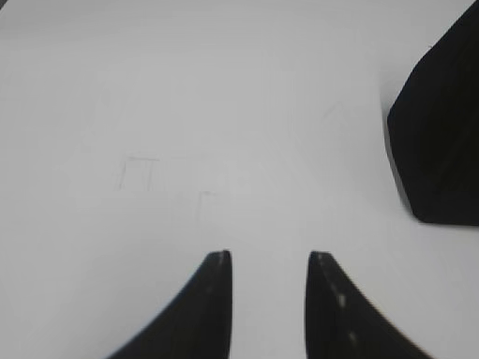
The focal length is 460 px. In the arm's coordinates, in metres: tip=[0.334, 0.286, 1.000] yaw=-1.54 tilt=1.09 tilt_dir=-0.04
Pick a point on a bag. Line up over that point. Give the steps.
Bag: pixel (471, 139)
Going straight down, the gripper lands: below the picture
Gap right in the picture ~ 0.153 m
Gap up in the picture ~ 0.168 m
Picture right, in the arm's axes = (cos(yaw), sin(yaw)) = (cos(-1.54), sin(-1.54)) = (0.031, -1.000)
Picture up, in the arm's axes = (-sin(yaw), cos(yaw)) = (1.000, 0.031)
Move = gap right * picture right + gap up * picture up = 0.153 * (0.031, -1.000) + 0.168 * (1.000, 0.031) = (0.173, -0.148) m
Goal = tip + move = (0.334, 0.286) + (0.173, -0.148) = (0.507, 0.138) m
Distance to move = sqrt(0.173**2 + (-0.148)**2) = 0.228 m
Already lined up (within 0.02 m)? 0.228 >= 0.02, so no
